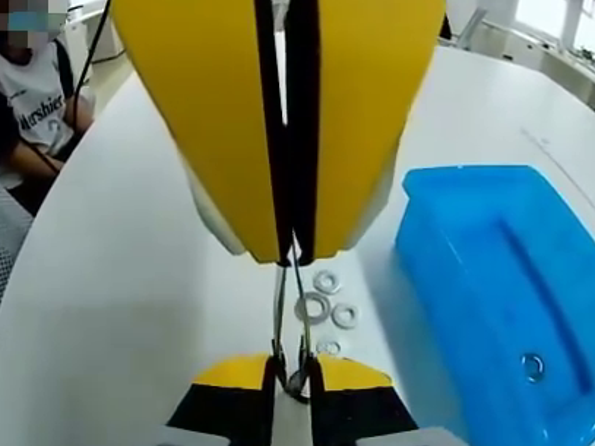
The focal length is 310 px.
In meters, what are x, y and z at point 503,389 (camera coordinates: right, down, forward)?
(0.082, 0.067, 0.090)

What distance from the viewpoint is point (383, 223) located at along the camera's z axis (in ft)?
0.68

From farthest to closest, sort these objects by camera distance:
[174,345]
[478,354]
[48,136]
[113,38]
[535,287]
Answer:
[113,38]
[48,136]
[535,287]
[174,345]
[478,354]

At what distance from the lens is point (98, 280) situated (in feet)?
0.54

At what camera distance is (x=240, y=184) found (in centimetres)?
4.3

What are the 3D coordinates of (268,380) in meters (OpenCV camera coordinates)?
(-0.009, 0.048, 0.085)

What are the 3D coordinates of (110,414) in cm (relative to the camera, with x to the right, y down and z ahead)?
(-9.1, 9.4, 10.9)

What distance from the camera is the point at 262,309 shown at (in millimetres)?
159

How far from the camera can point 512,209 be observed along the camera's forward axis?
0.641ft

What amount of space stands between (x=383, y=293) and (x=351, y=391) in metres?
0.10

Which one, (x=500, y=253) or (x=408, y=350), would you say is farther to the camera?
(x=500, y=253)

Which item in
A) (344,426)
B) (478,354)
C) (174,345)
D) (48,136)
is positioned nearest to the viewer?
(344,426)

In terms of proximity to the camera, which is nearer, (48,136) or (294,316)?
(294,316)

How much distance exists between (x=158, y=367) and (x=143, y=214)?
0.12 meters

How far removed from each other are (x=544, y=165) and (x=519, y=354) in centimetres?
26.5

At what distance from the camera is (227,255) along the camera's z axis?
0.18 meters

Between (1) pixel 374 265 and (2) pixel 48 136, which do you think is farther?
(2) pixel 48 136

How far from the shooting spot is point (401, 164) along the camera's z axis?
0.838 ft

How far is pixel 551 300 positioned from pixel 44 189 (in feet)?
2.96

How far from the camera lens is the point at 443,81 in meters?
0.44

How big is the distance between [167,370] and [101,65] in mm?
4391

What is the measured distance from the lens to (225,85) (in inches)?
1.45

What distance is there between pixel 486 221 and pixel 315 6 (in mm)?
221
